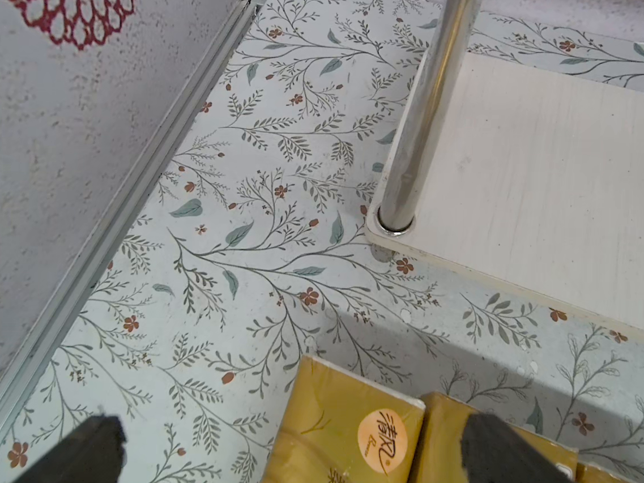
Along its own axes, the gripper should go toward the end gold pack at pixel (x=331, y=470) by 2 centimeters right and 13 centimeters down.
The approach-axis offset between the TCP and the end gold pack at pixel (x=331, y=470) is 7 centimeters.
